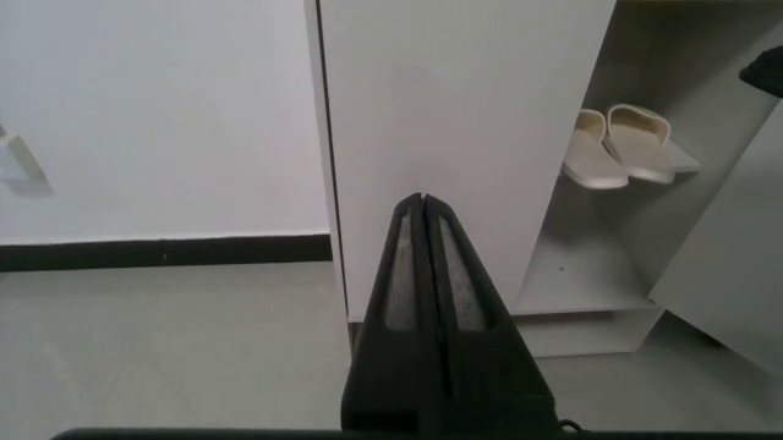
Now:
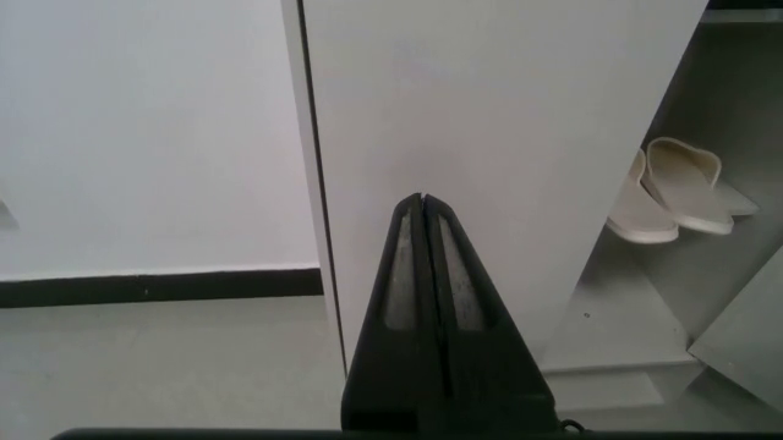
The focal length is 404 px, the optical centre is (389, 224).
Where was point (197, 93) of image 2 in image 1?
[217, 69]
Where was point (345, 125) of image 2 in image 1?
[351, 77]
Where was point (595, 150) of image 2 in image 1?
[549, 101]
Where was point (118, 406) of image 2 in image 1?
[143, 352]
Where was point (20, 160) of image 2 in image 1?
[58, 130]
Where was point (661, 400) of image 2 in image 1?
[627, 347]
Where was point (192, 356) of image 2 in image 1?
[208, 311]
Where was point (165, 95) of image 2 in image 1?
[189, 71]
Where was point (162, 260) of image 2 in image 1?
[180, 226]
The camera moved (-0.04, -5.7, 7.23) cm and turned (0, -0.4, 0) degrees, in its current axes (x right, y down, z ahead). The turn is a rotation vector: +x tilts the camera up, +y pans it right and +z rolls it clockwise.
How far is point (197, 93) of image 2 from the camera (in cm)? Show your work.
Same point in image 1: (217, 69)
Lens distortion: small
Corrected for the turn = (217, 69) rotated by (0, 0.4, 0) degrees = (220, 69)
Parallax in y = 69 - 93 = -24 px
Pixels from centre = 69 - 224 = -155 px
Depth = (focal length × move down - pixels from centre × move ahead) / parallax = (404 × (-5.7) - (-155) × 7.23) / (-24) = (-2302.8 - (-1120.65)) / (-24) = -1182.15 / (-24) = 49.3 cm
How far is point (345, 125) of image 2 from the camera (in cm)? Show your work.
Same point in image 1: (351, 77)
Lens distortion: small
Corrected for the turn = (351, 77) rotated by (0, 0.4, 0) degrees = (354, 77)
Parallax in y = 77 - 125 = -48 px
Pixels from centre = 77 - 224 = -147 px
Depth = (focal length × move down - pixels from centre × move ahead) / parallax = (404 × (-5.7) - (-147) × 7.23) / (-48) = (-2302.8 - (-1062.81)) / (-48) = -1239.99 / (-48) = 25.8 cm
